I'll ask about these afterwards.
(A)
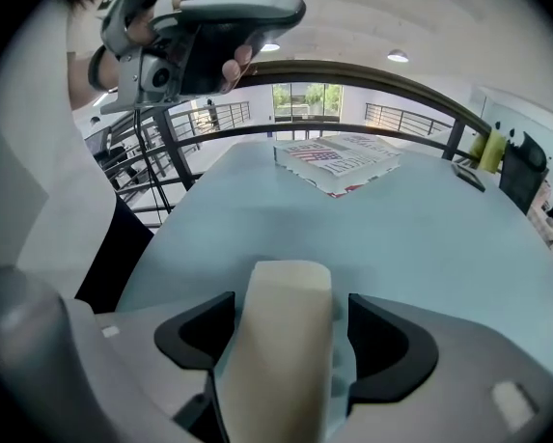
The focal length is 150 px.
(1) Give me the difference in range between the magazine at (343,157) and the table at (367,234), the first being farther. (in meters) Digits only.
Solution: 0.069
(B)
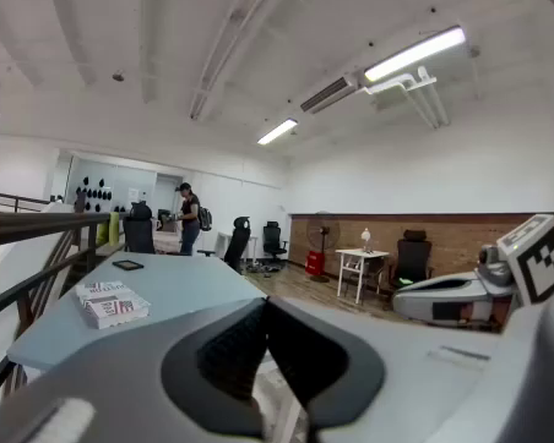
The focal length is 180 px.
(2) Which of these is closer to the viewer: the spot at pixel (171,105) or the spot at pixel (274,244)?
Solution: spot at pixel (171,105)
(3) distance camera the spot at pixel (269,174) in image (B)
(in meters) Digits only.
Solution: 4.901
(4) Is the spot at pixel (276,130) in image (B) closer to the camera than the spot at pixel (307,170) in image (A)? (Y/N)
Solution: N
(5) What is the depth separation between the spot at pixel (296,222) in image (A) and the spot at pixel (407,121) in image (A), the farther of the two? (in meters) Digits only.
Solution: 2.791
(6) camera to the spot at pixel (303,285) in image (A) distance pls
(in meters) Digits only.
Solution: 0.078
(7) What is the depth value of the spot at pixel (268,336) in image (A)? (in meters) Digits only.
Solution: 0.065
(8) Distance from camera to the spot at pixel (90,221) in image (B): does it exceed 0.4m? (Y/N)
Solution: Y
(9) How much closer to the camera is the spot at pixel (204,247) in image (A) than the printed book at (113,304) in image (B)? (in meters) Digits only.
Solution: 0.237
